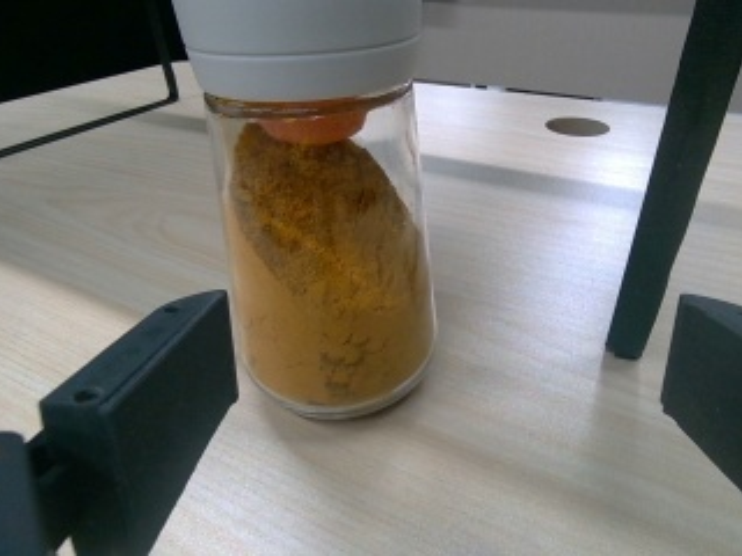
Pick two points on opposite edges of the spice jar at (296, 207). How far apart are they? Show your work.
Actual span ≈ 5.2 cm
Opposite edges: (224, 211), (421, 201)
Span in the image = √((421 - 224)² + (211 - 201)²) = 197 px
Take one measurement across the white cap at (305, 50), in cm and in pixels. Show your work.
Actual span ≈ 5.0 cm
Opposite edges: (188, 50), (413, 50)
Span in the image = 413 - 188 = 225 px
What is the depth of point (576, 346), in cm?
18.1
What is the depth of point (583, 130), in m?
0.368
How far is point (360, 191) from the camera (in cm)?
12.3
